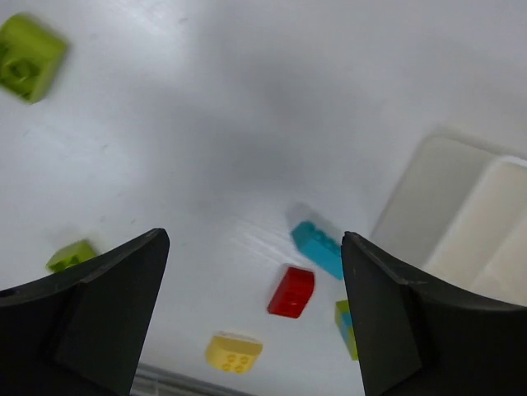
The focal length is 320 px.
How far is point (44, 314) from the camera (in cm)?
6.8
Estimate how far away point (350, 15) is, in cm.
24.9
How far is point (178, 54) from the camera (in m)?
0.243
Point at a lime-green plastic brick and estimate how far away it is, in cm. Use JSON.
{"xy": [31, 51], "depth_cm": 21.2}
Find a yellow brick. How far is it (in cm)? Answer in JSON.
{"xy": [231, 352], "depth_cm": 36.8}
